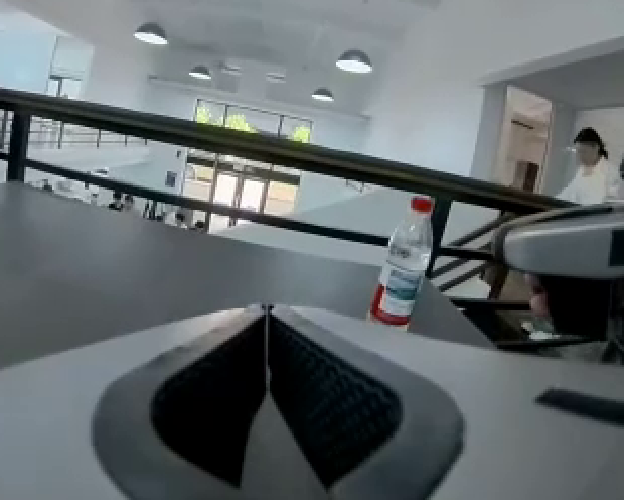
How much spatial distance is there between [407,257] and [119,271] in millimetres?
465

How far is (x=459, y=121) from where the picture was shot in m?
3.530

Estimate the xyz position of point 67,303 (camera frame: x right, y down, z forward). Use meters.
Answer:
(-0.328, 0.095, 0.352)

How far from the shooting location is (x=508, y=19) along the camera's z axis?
2.369 m

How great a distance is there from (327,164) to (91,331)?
0.671 m

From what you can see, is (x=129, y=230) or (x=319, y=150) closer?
(x=129, y=230)

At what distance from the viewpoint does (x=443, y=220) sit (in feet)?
3.042

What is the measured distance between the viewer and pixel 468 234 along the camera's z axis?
8.395 ft

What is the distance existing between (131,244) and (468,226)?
2.618m

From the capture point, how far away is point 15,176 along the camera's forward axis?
2.367 ft

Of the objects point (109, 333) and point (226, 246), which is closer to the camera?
point (109, 333)

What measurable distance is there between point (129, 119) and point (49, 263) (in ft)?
1.600

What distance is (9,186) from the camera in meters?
0.592

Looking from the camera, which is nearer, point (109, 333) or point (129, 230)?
point (109, 333)

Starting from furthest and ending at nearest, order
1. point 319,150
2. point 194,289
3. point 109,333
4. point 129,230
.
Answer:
point 319,150
point 129,230
point 194,289
point 109,333

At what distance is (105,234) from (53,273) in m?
0.200

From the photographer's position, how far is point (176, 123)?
71.6 centimetres

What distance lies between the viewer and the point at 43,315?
0.311 meters

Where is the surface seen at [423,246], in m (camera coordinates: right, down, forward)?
(0.160, 0.000, 0.443)

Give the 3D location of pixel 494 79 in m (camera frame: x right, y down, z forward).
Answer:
(2.051, -1.682, 2.753)

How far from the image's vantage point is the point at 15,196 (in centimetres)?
55.8

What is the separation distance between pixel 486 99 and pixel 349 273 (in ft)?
11.752

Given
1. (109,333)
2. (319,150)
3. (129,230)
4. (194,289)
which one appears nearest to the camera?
(109,333)
